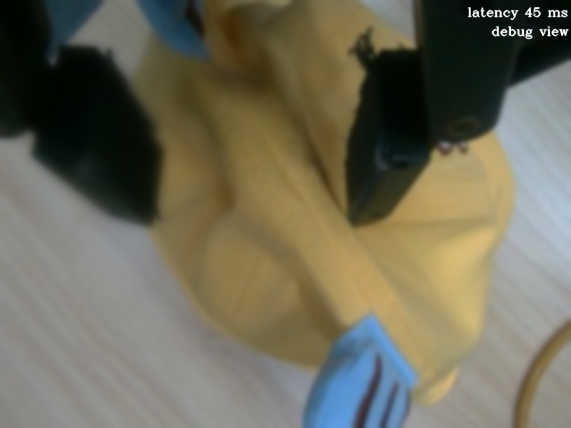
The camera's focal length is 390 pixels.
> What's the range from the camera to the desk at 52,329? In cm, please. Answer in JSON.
{"estimate_cm": 24.6}
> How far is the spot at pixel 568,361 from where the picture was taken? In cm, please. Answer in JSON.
{"estimate_cm": 20.2}
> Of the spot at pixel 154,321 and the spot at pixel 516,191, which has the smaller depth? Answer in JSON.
{"estimate": "spot at pixel 516,191"}
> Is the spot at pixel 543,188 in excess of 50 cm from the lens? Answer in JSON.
{"estimate": false}
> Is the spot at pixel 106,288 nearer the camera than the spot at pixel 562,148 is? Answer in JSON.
{"estimate": false}
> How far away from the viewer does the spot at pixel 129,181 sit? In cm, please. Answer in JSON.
{"estimate_cm": 8.7}
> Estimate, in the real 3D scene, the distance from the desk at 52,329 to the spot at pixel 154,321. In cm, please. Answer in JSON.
{"estimate_cm": 6.9}
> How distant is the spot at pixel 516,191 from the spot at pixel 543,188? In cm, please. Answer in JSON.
{"estimate_cm": 1.4}
